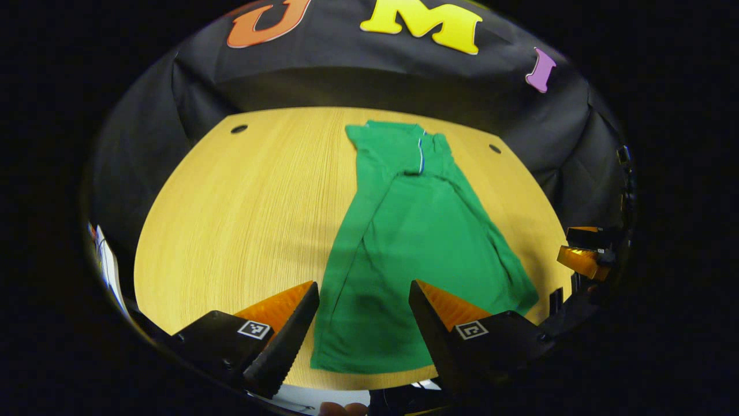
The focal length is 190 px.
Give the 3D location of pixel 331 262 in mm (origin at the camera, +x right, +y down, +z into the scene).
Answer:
(-42, 66, 204)

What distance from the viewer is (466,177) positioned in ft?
1.095

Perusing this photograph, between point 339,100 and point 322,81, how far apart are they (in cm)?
8.9

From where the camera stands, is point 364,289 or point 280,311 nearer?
point 280,311

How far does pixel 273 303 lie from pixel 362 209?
18.0cm

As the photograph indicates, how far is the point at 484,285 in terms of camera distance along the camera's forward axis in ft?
0.678

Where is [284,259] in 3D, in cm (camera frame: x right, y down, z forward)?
(-10.0, 6.4, 19.9)

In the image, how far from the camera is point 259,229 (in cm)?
21.6

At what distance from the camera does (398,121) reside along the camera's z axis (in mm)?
447

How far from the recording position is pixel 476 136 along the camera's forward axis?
1.568 ft

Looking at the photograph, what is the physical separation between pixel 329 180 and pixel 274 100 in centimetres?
40.3

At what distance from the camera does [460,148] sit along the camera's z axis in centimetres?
40.9

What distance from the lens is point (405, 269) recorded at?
0.690 ft

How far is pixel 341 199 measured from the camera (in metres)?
0.262

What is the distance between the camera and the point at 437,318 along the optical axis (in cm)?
8.7

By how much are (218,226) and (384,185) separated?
0.267 metres

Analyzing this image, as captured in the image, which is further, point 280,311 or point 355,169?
point 355,169

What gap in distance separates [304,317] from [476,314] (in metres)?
0.112

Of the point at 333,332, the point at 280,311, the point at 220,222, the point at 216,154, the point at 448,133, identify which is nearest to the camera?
the point at 280,311

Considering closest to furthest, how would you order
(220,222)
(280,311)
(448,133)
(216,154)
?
(280,311) → (220,222) → (216,154) → (448,133)

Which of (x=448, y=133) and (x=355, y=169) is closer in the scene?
(x=355, y=169)

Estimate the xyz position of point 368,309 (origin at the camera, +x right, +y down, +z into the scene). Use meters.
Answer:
(0.000, 0.121, 0.178)

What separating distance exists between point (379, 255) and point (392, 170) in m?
0.170
